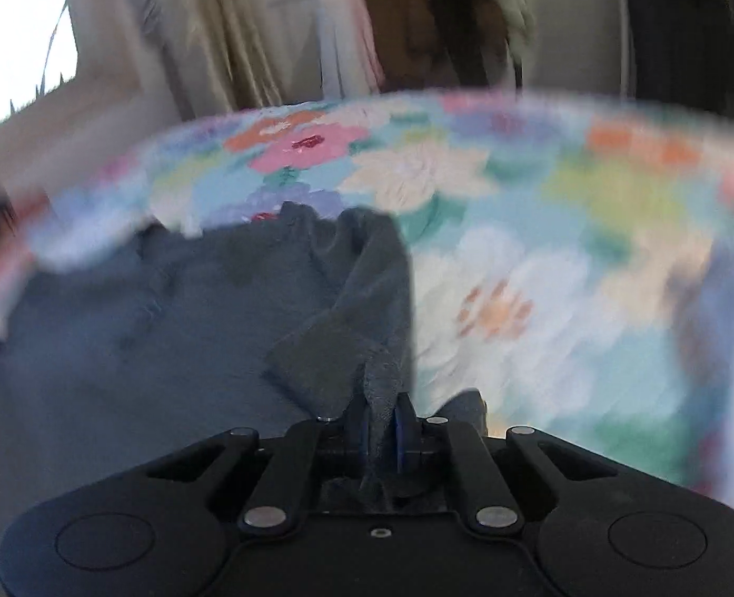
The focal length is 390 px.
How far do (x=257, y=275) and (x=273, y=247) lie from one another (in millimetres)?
31

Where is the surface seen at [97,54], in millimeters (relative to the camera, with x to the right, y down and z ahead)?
(-952, -873, 936)

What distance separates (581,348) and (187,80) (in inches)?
54.82

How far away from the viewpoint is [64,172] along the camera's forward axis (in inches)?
38.05

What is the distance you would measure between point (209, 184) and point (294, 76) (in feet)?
3.78

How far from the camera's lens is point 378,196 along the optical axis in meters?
0.34

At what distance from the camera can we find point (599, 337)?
0.621ft

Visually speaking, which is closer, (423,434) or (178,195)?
(423,434)

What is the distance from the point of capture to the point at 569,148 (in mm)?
388

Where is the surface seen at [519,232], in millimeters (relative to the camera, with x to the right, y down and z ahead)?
(113, -50, 274)

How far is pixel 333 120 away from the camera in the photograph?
570 mm

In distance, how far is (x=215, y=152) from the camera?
58.9cm

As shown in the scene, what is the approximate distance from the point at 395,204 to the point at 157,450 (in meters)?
0.26

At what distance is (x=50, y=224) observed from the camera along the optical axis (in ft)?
1.88

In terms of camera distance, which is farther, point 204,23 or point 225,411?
point 204,23

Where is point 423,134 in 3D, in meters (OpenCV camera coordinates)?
(0.069, -0.205, 0.459)

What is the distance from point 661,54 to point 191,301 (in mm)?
984

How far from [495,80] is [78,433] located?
102.0 centimetres

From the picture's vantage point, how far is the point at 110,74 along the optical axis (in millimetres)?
1014

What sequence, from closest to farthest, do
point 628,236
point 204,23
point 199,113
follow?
1. point 628,236
2. point 204,23
3. point 199,113

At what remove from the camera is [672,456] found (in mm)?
129

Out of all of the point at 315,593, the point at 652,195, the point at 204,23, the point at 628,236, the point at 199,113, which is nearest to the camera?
the point at 315,593
